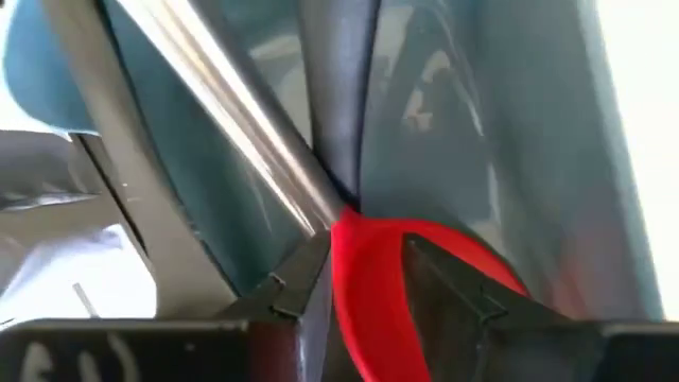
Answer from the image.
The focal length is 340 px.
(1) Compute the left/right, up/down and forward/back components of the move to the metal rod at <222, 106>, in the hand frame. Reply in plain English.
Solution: Roughly 0.042 m to the left, 0.044 m up and 0.000 m forward.
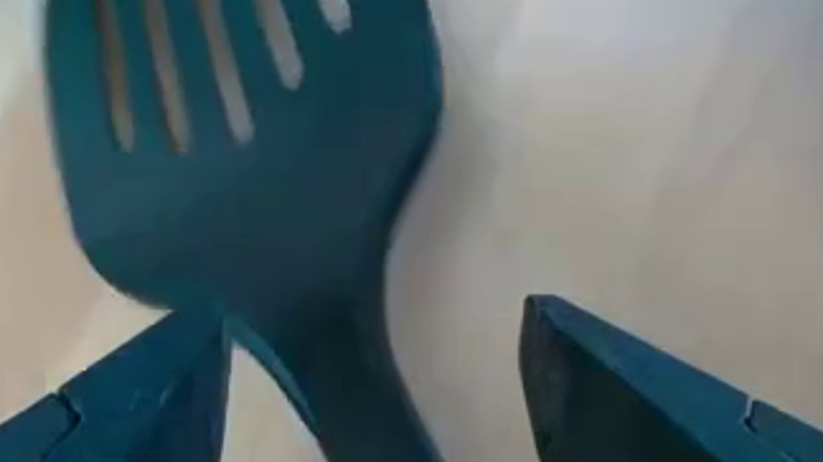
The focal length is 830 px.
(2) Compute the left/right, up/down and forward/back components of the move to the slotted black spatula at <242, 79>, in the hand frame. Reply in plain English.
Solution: Roughly 0.021 m to the left, 0.020 m up and 0.061 m forward.
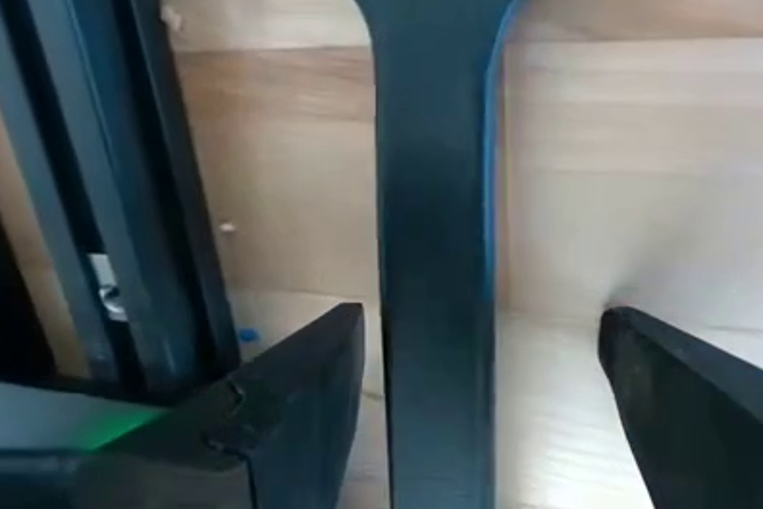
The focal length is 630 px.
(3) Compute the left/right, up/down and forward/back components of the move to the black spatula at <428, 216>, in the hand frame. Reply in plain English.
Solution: Roughly 0.010 m to the left, 0.027 m up and 0.017 m back.
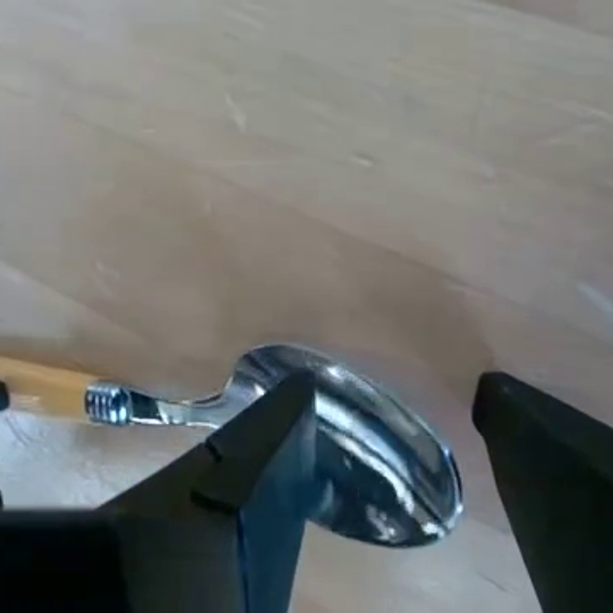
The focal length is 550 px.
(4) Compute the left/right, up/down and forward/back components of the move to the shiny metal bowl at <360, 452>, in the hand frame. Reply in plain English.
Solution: Roughly 0.010 m to the left, 0.010 m down and 0.004 m back.
